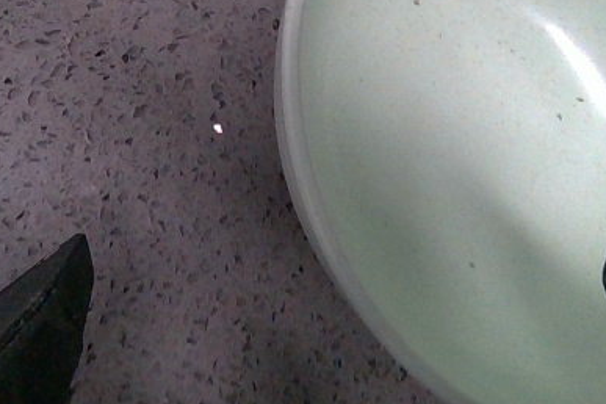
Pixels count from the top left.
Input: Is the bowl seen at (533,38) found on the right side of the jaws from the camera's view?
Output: yes
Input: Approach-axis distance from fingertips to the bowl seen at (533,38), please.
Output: 3.3 inches from the fingertips.
